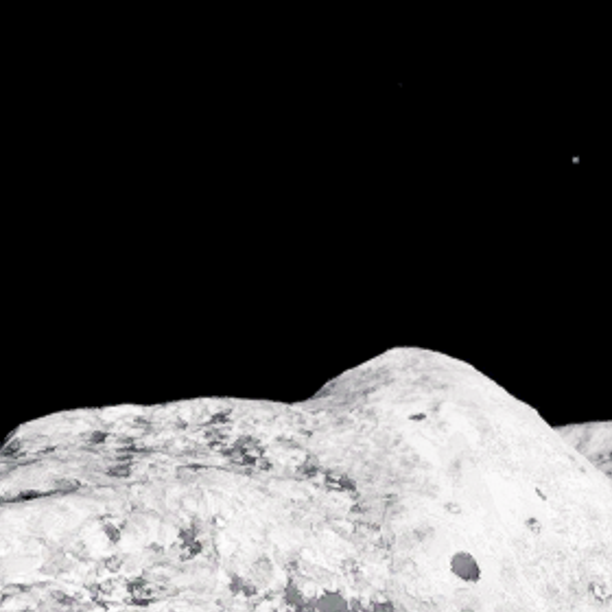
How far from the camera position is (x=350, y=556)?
58.4 inches

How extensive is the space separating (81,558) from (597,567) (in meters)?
1.29

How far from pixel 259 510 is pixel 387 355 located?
1408 millimetres

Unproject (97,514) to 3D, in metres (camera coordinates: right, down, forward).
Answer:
(-0.39, 0.41, 1.30)

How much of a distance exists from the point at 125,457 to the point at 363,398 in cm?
86

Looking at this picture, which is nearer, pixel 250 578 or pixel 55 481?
pixel 250 578

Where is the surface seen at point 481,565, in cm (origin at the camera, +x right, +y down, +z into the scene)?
(41, 61, 156)

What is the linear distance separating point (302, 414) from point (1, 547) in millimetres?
1062

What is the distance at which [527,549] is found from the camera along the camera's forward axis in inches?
64.5

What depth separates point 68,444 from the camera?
1.83 m

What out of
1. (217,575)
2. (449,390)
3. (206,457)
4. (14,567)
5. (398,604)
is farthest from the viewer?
(449,390)

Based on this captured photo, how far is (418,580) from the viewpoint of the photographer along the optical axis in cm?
150

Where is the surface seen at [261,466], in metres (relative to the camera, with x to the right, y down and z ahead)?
(-0.11, 0.43, 1.78)

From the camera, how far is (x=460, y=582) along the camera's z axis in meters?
1.51

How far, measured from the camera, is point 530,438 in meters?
2.00

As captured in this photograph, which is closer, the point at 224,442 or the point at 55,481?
the point at 55,481

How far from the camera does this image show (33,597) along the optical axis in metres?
1.11

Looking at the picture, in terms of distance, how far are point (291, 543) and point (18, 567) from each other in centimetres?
54

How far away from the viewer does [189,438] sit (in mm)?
1889

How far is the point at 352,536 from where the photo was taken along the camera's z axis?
5.07 ft

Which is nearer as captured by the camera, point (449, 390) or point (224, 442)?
point (224, 442)

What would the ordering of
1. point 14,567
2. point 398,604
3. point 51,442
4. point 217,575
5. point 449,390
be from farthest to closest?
point 449,390
point 51,442
point 398,604
point 217,575
point 14,567

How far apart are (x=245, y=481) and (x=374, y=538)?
33 cm
